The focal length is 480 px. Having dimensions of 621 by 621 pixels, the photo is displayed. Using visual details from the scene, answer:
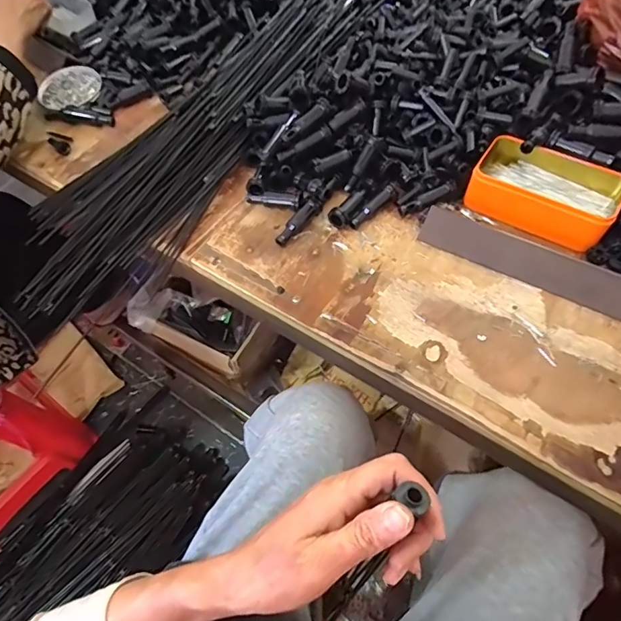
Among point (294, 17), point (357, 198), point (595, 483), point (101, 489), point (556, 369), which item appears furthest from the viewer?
point (101, 489)

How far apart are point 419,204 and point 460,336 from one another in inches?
6.42

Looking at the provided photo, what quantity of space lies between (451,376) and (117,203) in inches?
16.42

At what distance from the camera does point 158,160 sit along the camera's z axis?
22.77 inches

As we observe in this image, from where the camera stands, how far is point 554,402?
17.11 inches

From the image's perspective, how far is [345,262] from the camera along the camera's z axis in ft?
1.719

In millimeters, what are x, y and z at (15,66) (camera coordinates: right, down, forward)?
(-386, -317, 612)

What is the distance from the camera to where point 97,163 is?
615mm

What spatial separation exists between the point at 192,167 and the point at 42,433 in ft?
2.400

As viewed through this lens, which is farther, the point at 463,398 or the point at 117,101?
the point at 117,101

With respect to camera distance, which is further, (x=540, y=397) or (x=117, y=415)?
(x=117, y=415)

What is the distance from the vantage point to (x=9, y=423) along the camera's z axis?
89.3 cm

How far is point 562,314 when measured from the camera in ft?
1.585

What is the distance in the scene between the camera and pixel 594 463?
1.334 feet

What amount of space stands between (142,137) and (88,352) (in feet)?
2.747

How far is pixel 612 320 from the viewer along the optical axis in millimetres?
475

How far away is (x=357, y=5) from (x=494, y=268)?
416 millimetres

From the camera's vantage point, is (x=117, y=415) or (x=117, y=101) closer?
(x=117, y=101)

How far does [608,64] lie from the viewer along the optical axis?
0.552 meters

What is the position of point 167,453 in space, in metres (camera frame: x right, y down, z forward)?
(-0.332, 0.330, 1.061)

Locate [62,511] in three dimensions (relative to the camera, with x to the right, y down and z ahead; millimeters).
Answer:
(-553, 447, 1005)

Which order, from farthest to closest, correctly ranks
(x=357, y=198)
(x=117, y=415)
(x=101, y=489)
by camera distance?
(x=117, y=415)
(x=101, y=489)
(x=357, y=198)

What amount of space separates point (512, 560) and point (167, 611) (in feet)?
0.970
